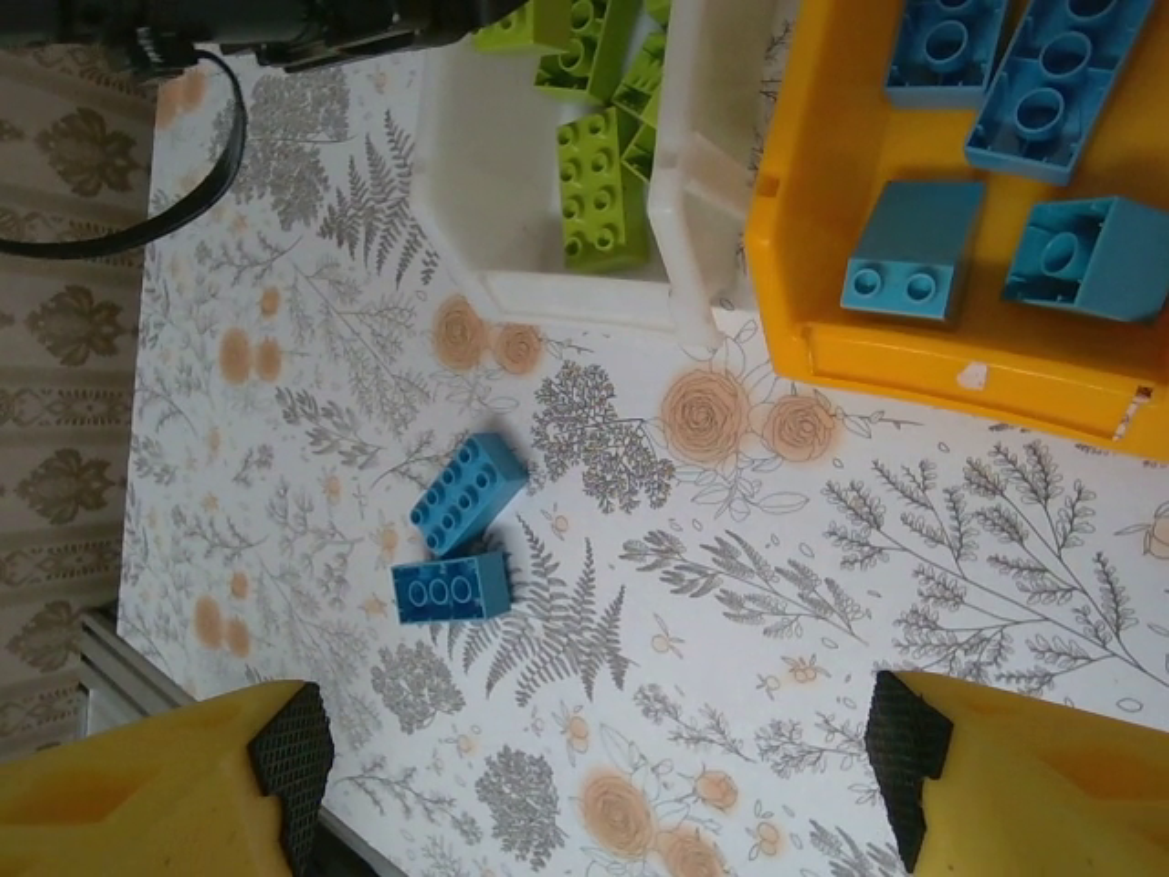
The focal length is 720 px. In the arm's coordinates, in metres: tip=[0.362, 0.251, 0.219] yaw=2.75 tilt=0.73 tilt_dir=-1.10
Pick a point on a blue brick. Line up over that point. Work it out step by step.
Blue brick: pixel (1069, 50)
Going straight down, the gripper lands at: (902, 535)
Gap right in the picture ≈ 0.055 m
Gap up in the picture ≈ 0.150 m
Picture right, in the arm's axes = (cos(yaw), sin(yaw)) = (cos(2.75), sin(2.75)) = (-0.924, 0.382)
Picture up, in the arm's axes = (-sin(yaw), cos(yaw)) = (-0.382, -0.924)
Move = gap right × picture right + gap up × picture up = 0.055 × (-0.924, 0.382) + 0.150 × (-0.382, -0.924) = (-0.108, -0.118) m
Goal = tip + move = (0.362, 0.251) + (-0.108, -0.118) = (0.254, 0.133) m
Length of the move = √((-0.108)² + (-0.118)²) = 0.160 m
Lined up already (within 0.02 m)? 0.160 ≥ 0.02, so no
